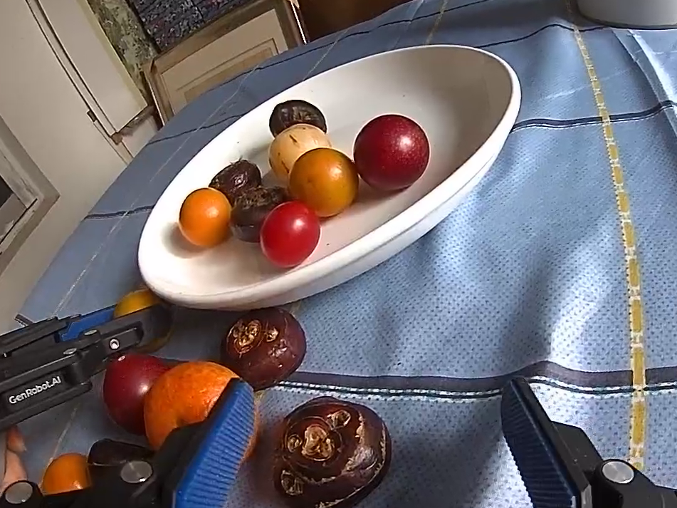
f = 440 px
What's the grasp width for the red fruit located at 390,151 in centimeters? A rough figure will do. Write numbers in words. four centimetres
How do the white bowl and the red fruit located at 390,151 compare, which is closer to the camera? the red fruit
What's the depth to the orange located at 204,215 in centimeters? A rough figure will do. Write numbers in words. twenty-five centimetres
